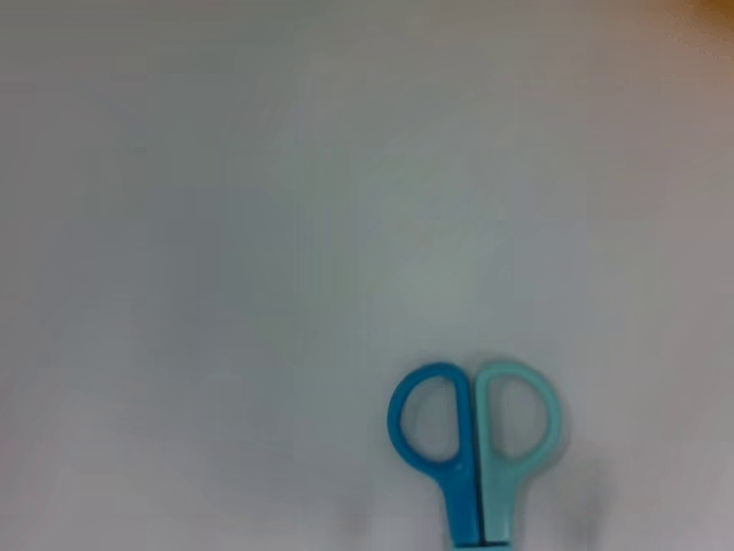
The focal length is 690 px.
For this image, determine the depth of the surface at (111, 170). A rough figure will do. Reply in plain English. From the viewpoint of this photo, the surface at (111, 170) is 244 mm away.
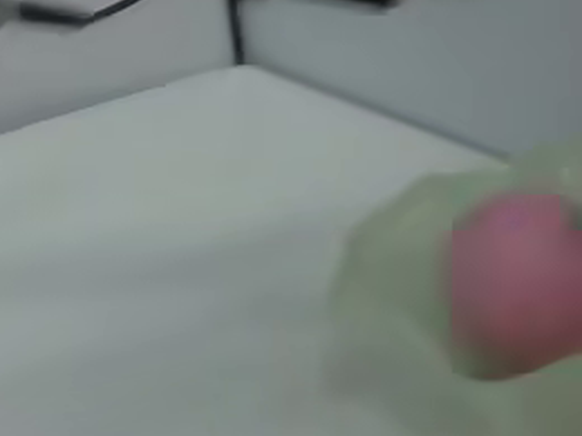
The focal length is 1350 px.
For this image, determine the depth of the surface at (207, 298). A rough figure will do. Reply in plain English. From the viewpoint of this photo, the surface at (207, 298) is 645 mm away.
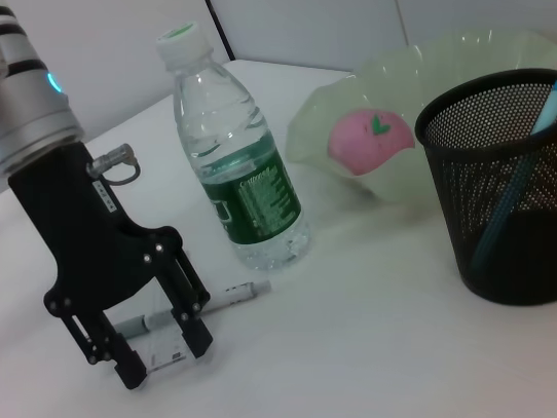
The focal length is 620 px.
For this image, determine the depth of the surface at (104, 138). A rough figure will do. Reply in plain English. From the viewpoint of this photo, the surface at (104, 138) is 874 mm away.
